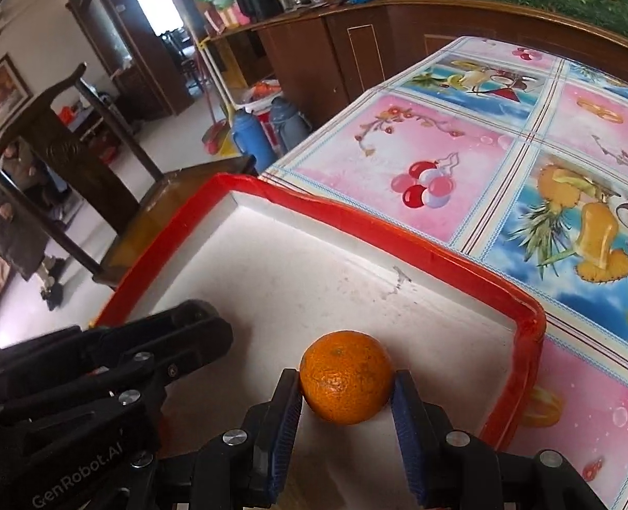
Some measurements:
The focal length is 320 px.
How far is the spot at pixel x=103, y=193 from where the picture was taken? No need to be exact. Maybe 74 centimetres.
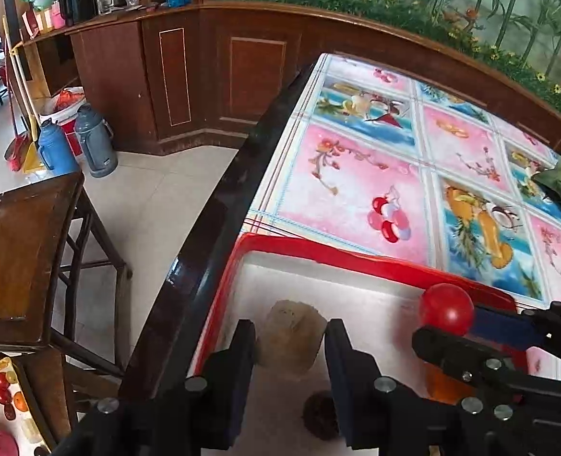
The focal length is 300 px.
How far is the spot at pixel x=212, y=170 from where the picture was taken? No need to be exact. Maybe 129 centimetres.
